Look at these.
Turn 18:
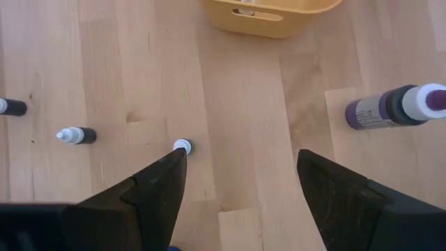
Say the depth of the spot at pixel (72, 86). 269 millimeters
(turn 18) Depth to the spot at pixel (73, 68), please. 271 millimeters
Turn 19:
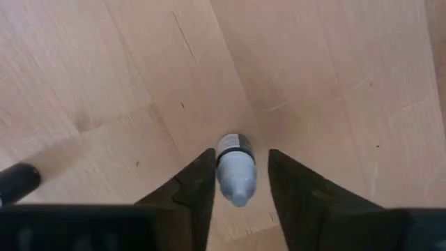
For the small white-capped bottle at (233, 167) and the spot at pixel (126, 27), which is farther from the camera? the spot at pixel (126, 27)
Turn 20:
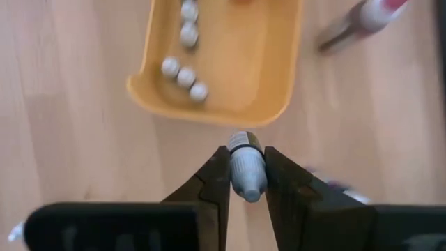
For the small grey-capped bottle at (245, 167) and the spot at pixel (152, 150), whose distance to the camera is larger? the spot at pixel (152, 150)
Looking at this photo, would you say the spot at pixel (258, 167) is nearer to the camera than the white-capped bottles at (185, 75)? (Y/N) Y
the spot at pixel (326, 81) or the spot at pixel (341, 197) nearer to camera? the spot at pixel (341, 197)
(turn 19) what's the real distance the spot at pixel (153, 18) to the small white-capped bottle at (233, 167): 82 millimeters
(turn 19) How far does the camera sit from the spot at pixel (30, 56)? 118 millimeters
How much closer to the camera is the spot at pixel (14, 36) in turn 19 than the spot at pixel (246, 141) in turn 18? 147 millimeters
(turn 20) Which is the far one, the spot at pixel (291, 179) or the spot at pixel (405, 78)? the spot at pixel (405, 78)
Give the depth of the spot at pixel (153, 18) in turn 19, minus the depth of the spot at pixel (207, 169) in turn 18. -148 millimeters
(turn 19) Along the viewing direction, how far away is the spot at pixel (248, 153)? 104 millimeters
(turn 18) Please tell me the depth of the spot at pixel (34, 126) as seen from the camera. 266 millimeters
